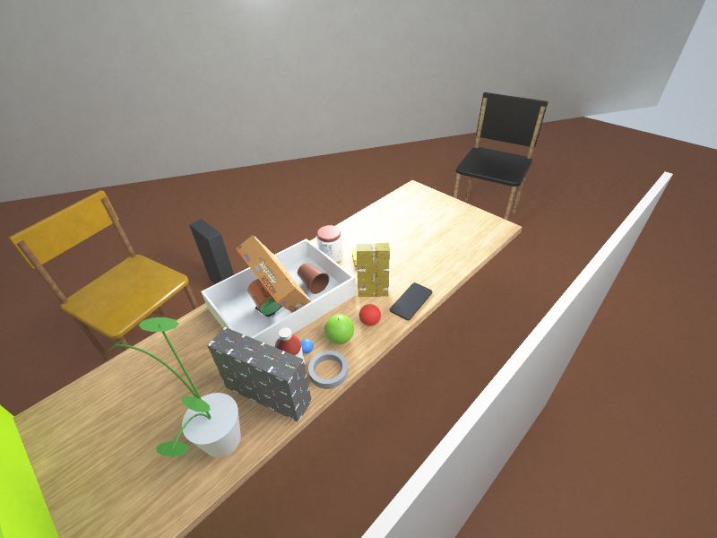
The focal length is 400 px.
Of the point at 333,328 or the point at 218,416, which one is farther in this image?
the point at 333,328

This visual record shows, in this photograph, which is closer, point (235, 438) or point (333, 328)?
point (235, 438)

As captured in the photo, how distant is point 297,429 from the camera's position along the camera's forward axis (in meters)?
0.94

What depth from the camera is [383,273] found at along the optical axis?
3.904 ft

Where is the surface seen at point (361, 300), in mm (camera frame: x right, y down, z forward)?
(10, 99, 1244)

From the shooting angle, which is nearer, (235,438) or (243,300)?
(235,438)

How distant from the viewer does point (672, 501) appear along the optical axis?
5.261ft

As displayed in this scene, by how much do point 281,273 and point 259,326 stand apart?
21.9 centimetres

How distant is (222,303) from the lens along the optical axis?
1247 mm

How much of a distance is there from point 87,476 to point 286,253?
0.77 metres

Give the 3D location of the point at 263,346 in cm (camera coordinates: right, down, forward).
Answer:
(-21.4, 17.5, 90.3)

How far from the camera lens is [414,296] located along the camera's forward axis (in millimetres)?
1241

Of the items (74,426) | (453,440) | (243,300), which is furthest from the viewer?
(243,300)

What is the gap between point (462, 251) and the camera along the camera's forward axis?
140.9cm

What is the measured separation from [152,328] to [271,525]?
4.220 feet

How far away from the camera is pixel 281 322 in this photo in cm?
109.4

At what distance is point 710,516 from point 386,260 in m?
1.68

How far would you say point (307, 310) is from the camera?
1144mm

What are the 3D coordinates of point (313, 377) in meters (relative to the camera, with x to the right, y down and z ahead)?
(-0.115, 0.277, 1.015)

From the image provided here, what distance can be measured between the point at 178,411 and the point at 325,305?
1.536 feet

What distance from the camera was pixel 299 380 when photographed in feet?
2.92

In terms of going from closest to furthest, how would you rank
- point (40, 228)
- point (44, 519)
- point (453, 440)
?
point (453, 440) < point (44, 519) < point (40, 228)

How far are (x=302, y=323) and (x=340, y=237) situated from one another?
33.6 centimetres
